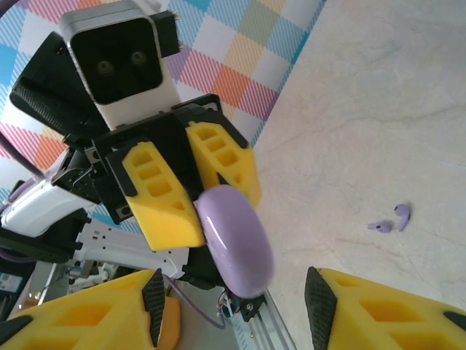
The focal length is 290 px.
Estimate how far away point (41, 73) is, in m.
0.23
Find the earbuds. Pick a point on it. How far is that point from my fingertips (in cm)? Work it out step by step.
Where the fingertips would meet: at (234, 284), depth ≈ 9.3 cm
Earbuds: at (403, 212), depth ≈ 34.0 cm
Ahead = object depth - fingertip depth = 34.0 - 9.3 = 24.7 cm
Right of the fingertips ≈ 20.6 cm
Down from the fingertips ≈ 0.9 cm
Total distance = √(ahead² + right² + down²) = √(24.7² + 20.6² + 0.9²) = 32.2 cm
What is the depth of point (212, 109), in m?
0.20
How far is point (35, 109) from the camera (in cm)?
23.3
